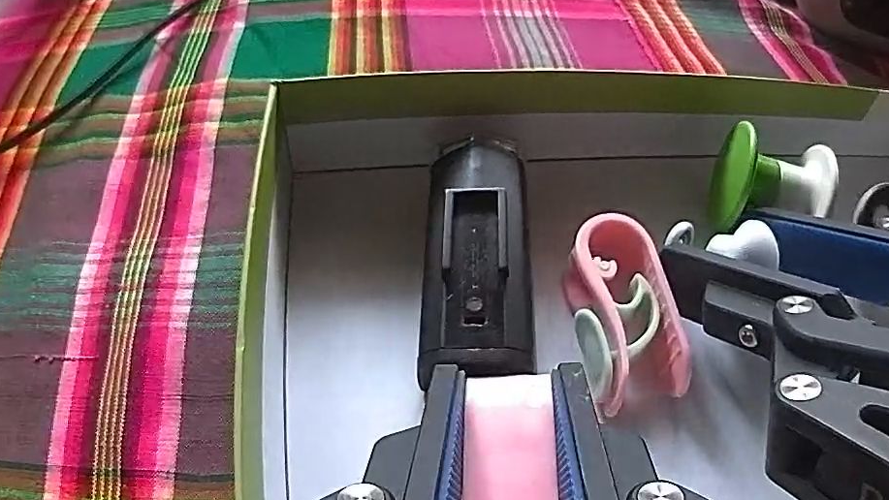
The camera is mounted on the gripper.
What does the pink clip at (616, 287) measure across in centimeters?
about 2.5 cm
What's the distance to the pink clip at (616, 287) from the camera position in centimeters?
about 14.6 cm
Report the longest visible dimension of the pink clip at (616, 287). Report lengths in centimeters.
about 4.1 cm
